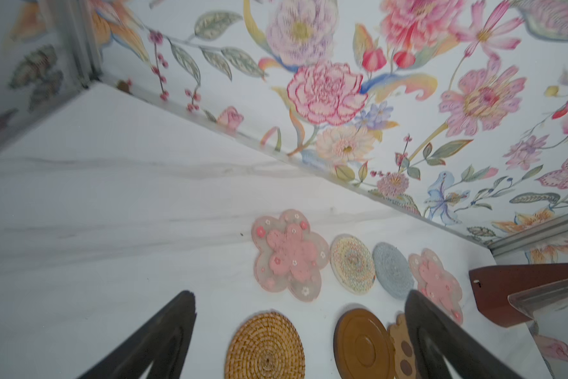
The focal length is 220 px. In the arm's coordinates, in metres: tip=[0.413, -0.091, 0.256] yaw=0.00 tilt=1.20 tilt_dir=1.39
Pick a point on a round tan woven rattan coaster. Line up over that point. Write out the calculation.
Round tan woven rattan coaster: at (265, 351)
Where the gripper would land: (212, 351)
Error right in the image ≈ 0.067 m
Error up in the image ≈ 0.002 m
Image right, in the arm's axes = (cos(yaw), sin(yaw)) = (cos(0.00), sin(0.00)) = (1.000, 0.000)
Image up, in the arm's axes = (-sin(yaw), cos(yaw)) = (0.000, 1.000)
Move = error right × image right + error up × image up = 0.067 × (1.000, 0.000) + 0.002 × (0.000, 1.000) = (0.067, 0.002) m
New position = tip + move = (0.413, -0.091) + (0.067, 0.002) = (0.480, -0.089) m
Length of the move = √(0.067² + 0.002²) = 0.067 m
Lined up to begin with (within 0.02 m)? 0.067 ≥ 0.02, so no
